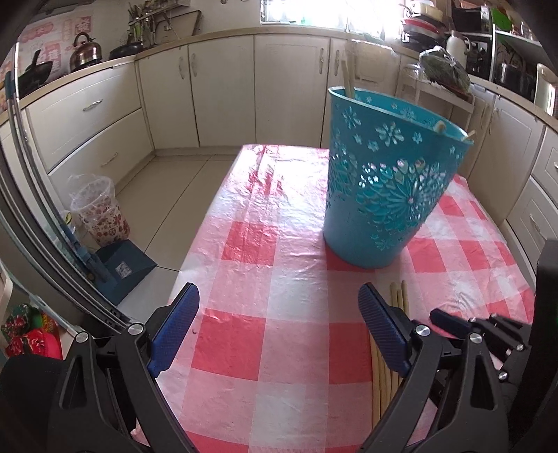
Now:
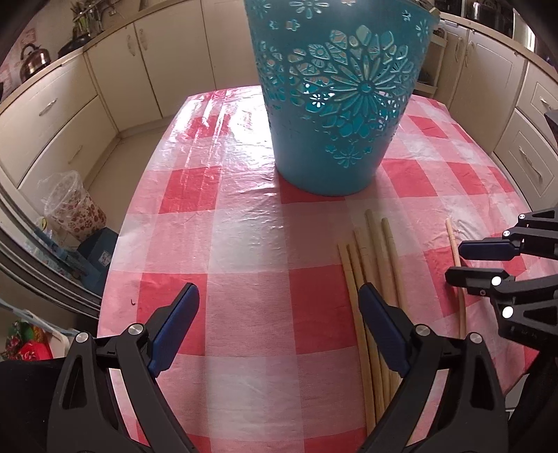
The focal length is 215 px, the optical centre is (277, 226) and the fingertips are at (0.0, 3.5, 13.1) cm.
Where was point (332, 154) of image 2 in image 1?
[374, 240]
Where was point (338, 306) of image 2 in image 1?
[362, 353]
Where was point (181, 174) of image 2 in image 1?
[241, 226]
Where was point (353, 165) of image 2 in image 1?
[387, 248]
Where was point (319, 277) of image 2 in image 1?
[350, 330]
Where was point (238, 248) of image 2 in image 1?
[291, 302]
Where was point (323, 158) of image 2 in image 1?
[367, 242]
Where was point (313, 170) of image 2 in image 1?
[356, 249]
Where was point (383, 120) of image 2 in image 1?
[416, 220]
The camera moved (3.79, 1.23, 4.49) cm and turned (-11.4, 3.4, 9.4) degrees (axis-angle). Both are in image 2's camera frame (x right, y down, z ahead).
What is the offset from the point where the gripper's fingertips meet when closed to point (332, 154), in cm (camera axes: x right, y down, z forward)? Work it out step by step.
In image 1: (374, 240)
Lens distortion: too large to triangulate
Depth by eye ≈ 13.9 cm
Right of the camera ≈ 3.8 cm
Down from the camera ≈ -5.0 cm
Offset = (right, down, depth) - fingertips = (3.8, -5.0, 13.9) - (0.0, 3.5, 13.1) = (3.8, -8.5, 0.8) cm
Would the fingertips close on that exact spot? no
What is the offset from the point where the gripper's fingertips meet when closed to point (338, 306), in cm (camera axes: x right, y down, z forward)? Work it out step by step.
In image 1: (362, 353)
Lens distortion: too large to triangulate
Depth by eye ≈ 12.6 cm
Right of the camera ≈ 3.9 cm
Down from the camera ≈ 5.1 cm
Offset = (right, down, depth) - fingertips = (3.9, 5.1, 12.6) - (0.0, 3.5, 13.1) = (3.9, 1.6, -0.5) cm
Would the fingertips close on that exact spot? maybe
